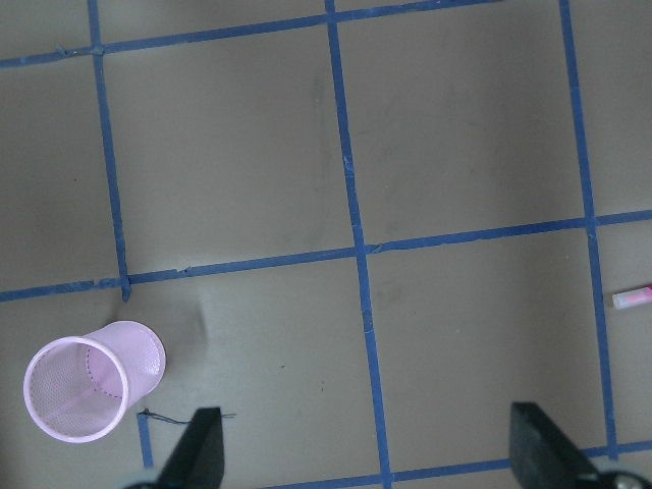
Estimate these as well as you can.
fingertips—the pink pen @ 630,301 distance in inches? Leave out the unit.
Answer:
17.3
